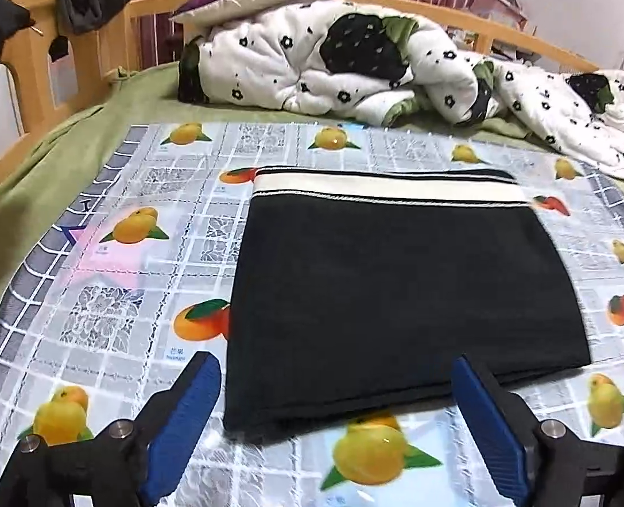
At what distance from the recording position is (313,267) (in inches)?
12.19

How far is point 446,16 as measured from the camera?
2.782 ft

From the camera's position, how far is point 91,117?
25.46 inches

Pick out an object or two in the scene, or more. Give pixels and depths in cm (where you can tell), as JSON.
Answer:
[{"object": "wooden bed rail", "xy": [38, 54]}, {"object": "cream striped waistband", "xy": [390, 187], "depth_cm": 37.3}, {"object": "white flower-printed quilt", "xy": [342, 66], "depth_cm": 59.8}, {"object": "glossy fruit-printed plastic sheet", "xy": [124, 313], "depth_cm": 29.1}]

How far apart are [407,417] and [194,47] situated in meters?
0.770

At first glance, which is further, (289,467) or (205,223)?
(205,223)

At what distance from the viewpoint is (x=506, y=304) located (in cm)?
28.0

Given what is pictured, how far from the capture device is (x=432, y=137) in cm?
60.1

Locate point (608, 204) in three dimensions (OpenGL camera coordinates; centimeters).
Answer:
(58.5, 10.4, -51.7)

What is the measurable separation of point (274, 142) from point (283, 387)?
0.420m

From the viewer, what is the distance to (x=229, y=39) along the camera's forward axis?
60.5cm

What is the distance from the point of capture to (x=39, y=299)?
11.33 inches

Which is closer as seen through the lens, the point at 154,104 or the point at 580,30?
the point at 154,104

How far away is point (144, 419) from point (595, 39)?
7.084 feet

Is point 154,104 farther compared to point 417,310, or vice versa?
point 154,104

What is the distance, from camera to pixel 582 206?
0.501 m

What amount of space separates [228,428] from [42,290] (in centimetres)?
26.3

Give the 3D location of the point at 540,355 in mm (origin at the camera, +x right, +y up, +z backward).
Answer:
(194, -86, -247)
